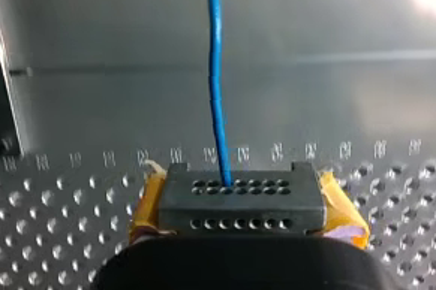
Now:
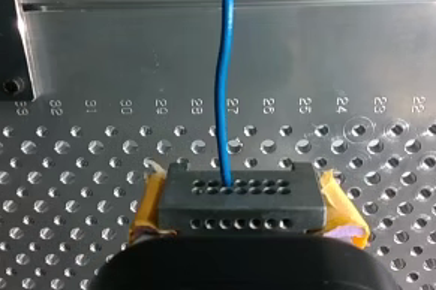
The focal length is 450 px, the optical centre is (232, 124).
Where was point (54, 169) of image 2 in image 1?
[41, 217]
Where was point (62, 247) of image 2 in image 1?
[50, 289]
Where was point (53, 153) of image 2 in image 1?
[39, 202]
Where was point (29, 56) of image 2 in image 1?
[16, 116]
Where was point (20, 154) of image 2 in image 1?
[7, 205]
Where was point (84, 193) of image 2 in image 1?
[70, 239]
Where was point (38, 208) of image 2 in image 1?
[26, 254]
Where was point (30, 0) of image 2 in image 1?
[17, 67]
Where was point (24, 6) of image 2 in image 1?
[11, 72]
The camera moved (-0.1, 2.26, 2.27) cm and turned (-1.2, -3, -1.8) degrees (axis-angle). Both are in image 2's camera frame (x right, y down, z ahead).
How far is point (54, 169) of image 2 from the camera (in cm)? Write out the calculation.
Same point in image 1: (41, 217)
Lens distortion: small
With the camera's turn undone = (41, 217) rotated by (1.2, 3, 1.8) degrees = (66, 200)
Disparity in y = 200 - 169 = 31 px
Pixels from centre = 200 - 124 = 76 px
Depth = (focal length * move down - pixels from centre * move ahead) / disparity = (450 * 2.26 - 76 * 2.27) / 31 = (1017 - 172.52) / 31 = 844.48 / 31 = 27.2 cm
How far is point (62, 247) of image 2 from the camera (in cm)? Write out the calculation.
Same point in image 1: (50, 289)
Lens distortion: small
With the camera's turn undone = (50, 289) rotated by (1.2, 3, 1.8) degrees = (73, 270)
Disparity in y = 270 - 247 = 23 px
Pixels from centre = 270 - 124 = 146 px
Depth = (focal length * move down - pixels from centre * move ahead) / disparity = (450 * 2.26 - 146 * 2.27) / 23 = (1017 - 331.42) / 23 = 685.58 / 23 = 29.8 cm
